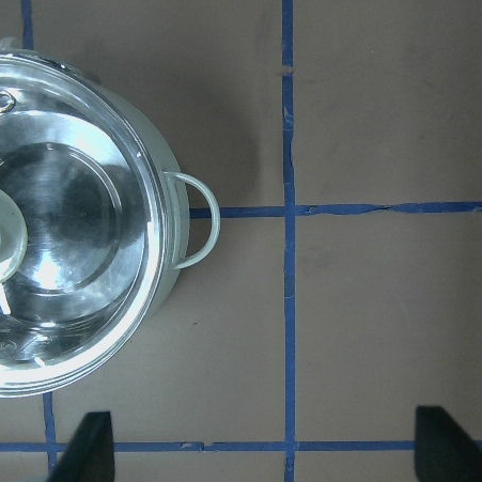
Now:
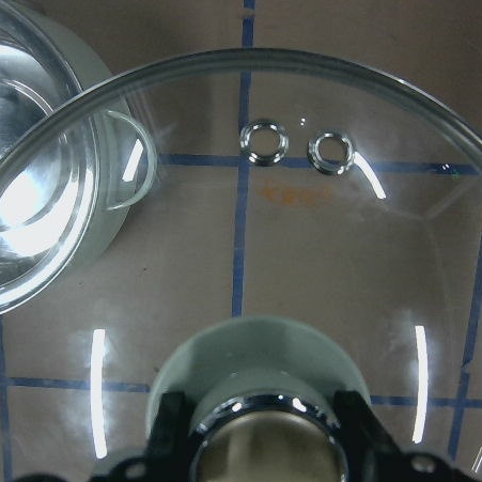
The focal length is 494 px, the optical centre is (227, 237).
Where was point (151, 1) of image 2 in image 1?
[194, 65]
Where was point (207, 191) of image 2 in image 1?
[257, 242]
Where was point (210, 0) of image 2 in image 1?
[250, 60]
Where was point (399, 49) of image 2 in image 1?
[435, 96]
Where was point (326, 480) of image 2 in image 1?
moved
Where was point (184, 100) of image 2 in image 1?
[230, 156]
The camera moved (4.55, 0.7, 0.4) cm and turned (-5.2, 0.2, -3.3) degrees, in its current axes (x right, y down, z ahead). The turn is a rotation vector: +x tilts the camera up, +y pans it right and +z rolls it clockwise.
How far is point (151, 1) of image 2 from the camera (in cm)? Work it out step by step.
Same point in image 1: (194, 65)
Lens distortion: small
Corrected for the turn = (194, 65) rotated by (5.2, -0.2, 3.3) degrees = (203, 11)
Parallax in x = 203 − 151 = 52 px
Pixels from centre = 203 − 227 = -24 px
Depth = (focal length × move right − pixels from centre × move ahead) / parallax = (494 × 4.55 − (-24) × 0.4) / 52 = (2247.7 − (-9.6)) / 52 = 2257.3 / 52 = 43.4 cm
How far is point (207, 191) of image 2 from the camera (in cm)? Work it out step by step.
Same point in image 1: (257, 242)
Lens distortion: small
Corrected for the turn = (257, 242) rotated by (5.2, -0.2, 3.3) degrees = (256, 199)
Parallax in x = 256 − 207 = 49 px
Pixels from centre = 256 − 227 = 29 px
Depth = (focal length × move right − pixels from centre × move ahead) / parallax = (494 × 4.55 − 29 × 0.4) / 49 = (2247.7 − 11.6) / 49 = 2236.1 / 49 = 45.6 cm
